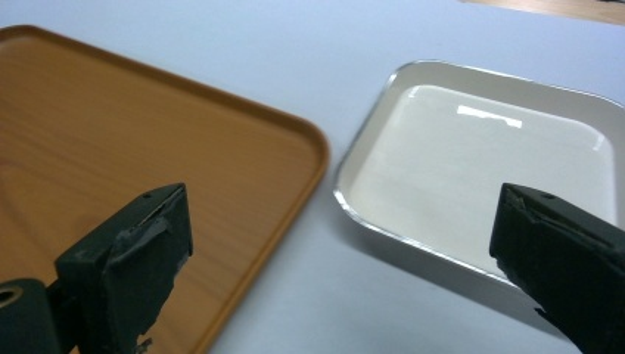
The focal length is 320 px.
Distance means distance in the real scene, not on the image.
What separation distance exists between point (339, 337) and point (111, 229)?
0.11 meters

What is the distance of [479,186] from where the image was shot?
0.19 meters

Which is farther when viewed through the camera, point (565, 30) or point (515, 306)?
point (565, 30)

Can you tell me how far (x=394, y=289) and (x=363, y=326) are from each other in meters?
0.02

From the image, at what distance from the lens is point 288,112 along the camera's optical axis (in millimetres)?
215

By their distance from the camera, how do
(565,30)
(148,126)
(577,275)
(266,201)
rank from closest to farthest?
1. (577,275)
2. (266,201)
3. (148,126)
4. (565,30)

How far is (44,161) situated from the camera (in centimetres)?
21.7

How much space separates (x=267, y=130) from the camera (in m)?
0.22

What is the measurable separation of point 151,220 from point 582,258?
9.2 cm

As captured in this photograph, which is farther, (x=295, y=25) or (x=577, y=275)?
(x=295, y=25)

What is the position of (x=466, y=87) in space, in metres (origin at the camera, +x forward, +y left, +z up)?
(0.235, -0.114, 0.065)

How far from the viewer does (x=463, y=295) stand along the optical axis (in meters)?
0.15

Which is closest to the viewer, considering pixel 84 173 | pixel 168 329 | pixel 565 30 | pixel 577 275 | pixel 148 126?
pixel 577 275

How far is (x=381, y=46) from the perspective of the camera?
0.28m

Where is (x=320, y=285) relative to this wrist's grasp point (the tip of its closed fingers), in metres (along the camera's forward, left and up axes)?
(0.046, 0.005, -0.047)

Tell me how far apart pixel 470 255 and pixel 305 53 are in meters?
0.21

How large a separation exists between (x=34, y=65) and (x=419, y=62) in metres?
0.34

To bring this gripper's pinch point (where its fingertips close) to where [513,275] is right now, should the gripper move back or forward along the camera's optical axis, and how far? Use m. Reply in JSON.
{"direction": "back", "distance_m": 0.031}

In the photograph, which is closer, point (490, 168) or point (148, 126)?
point (490, 168)

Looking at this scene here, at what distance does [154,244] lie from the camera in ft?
0.24

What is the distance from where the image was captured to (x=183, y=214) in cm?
8.5

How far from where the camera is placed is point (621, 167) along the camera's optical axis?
0.19m

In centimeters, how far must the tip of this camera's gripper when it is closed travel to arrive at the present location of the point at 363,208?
7.4

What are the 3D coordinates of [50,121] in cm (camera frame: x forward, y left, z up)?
(24.2, 19.9, 4.2)

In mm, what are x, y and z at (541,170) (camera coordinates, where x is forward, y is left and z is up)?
(194, -140, 4)

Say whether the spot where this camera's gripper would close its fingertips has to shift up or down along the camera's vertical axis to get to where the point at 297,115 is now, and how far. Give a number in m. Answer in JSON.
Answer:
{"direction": "up", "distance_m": 0.051}

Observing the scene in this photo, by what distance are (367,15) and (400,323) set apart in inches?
11.34
